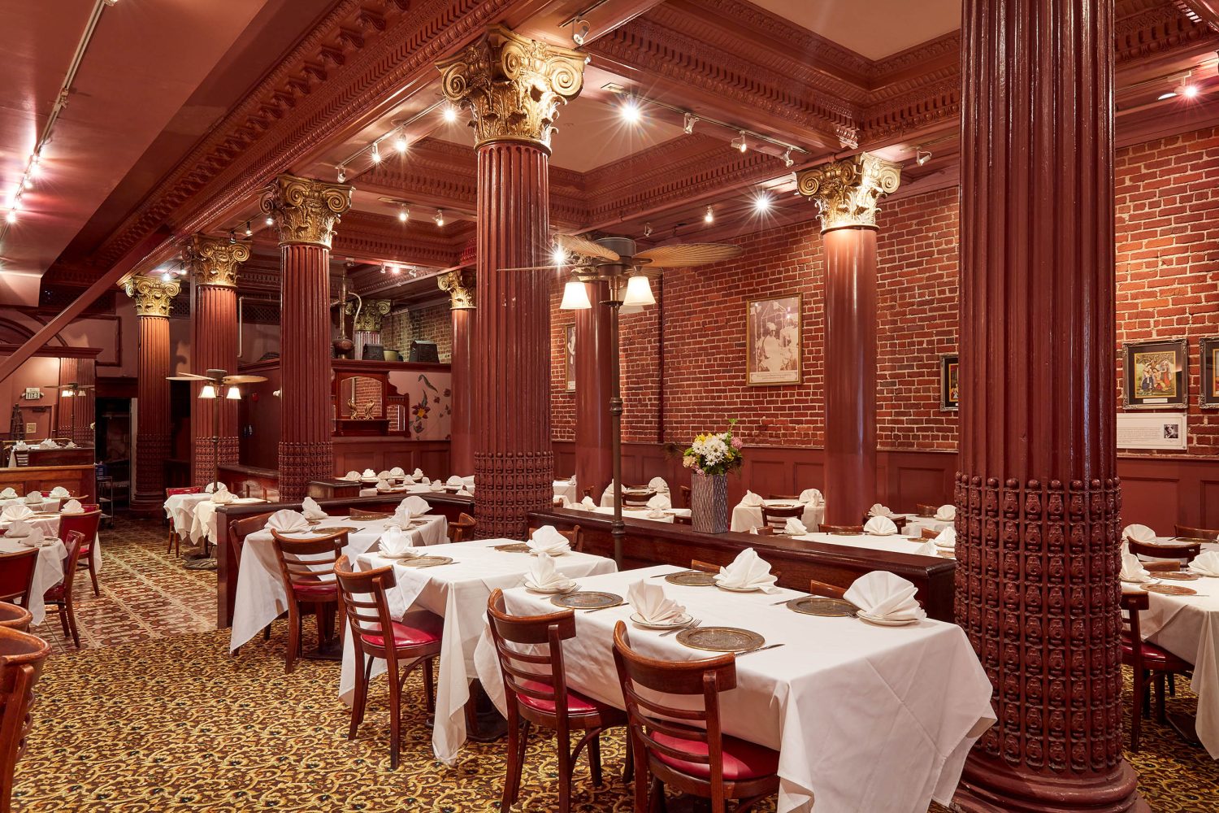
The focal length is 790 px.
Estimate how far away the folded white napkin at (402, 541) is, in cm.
431.6
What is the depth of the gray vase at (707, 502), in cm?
451.6
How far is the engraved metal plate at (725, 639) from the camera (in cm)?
256.6
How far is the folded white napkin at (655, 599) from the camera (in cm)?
278.9
